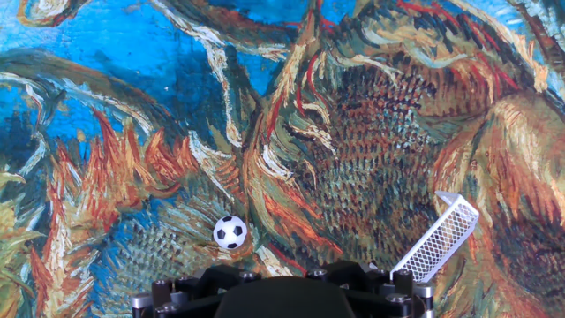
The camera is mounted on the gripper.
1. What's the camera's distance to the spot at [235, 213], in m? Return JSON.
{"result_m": 0.442}
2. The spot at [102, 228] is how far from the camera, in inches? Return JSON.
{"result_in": 17.2}
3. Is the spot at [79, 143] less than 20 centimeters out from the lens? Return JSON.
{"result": false}
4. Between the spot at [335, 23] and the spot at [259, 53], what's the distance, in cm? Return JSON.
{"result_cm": 8.9}
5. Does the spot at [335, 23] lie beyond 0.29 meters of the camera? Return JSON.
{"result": true}
